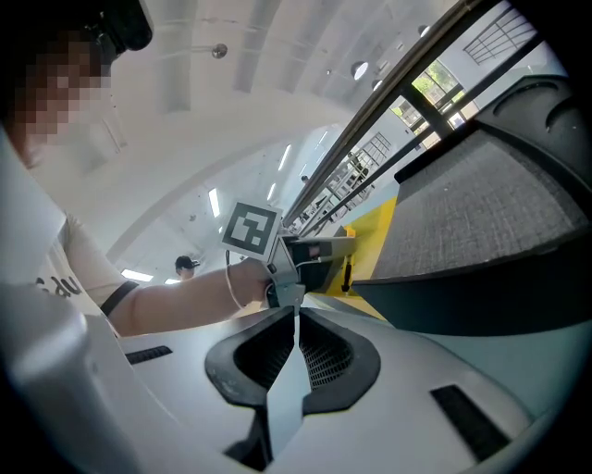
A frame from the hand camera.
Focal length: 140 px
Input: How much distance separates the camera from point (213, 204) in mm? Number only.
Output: 3177
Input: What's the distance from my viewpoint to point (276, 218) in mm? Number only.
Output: 147
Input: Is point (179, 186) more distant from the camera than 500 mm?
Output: Yep
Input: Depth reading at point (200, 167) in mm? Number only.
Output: 1353
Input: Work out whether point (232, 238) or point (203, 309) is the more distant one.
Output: point (203, 309)
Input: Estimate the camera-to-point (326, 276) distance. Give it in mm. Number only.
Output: 242
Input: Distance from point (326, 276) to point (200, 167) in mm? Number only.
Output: 1879
